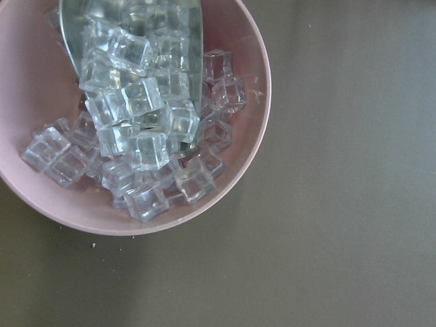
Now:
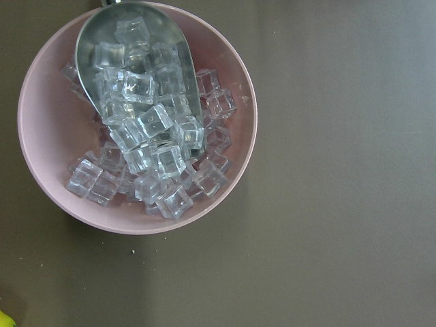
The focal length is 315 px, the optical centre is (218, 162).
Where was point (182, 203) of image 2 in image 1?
[154, 204]
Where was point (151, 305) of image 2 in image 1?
[101, 310]
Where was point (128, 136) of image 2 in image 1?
[105, 109]
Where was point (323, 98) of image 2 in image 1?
[349, 114]
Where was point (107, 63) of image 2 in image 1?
[100, 15]
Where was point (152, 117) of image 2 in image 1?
[140, 92]
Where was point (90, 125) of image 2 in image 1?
[73, 89]
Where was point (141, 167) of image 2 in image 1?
[113, 151]
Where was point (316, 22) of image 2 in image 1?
[360, 24]
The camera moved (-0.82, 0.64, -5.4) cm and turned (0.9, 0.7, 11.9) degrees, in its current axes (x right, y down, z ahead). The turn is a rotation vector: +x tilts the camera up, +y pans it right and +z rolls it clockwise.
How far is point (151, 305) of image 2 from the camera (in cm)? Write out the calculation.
Match in image 1: (101, 310)
Lens distortion: small
Without the rotation = (101, 310) rotated by (-0.9, -0.7, -11.9) degrees = (130, 338)
Shift in y = 338 - 305 = 33 px
Pixels from centre = 338 - 162 = 176 px
Depth = (focal length * move down - pixels from centre * move ahead) / shift = (315 * 0.64 - 176 * (-5.4)) / 33 = (201.6 - (-950.4)) / 33 = 1152 / 33 = 34.9 cm
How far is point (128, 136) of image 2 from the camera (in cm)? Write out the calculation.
Match in image 1: (105, 109)
Lens distortion: small
Without the rotation = (105, 109) rotated by (-0.9, -0.7, -11.9) degrees = (93, 139)
Shift in x = 93 - 128 = -35 px
Pixels from centre = 93 - 218 = -125 px
Depth = (focal length * move right - pixels from centre * move ahead) / shift = (315 * (-0.82) - (-125) * (-5.4)) / (-35) = (-258.3 - 675) / (-35) = -933.3 / (-35) = 26.7 cm
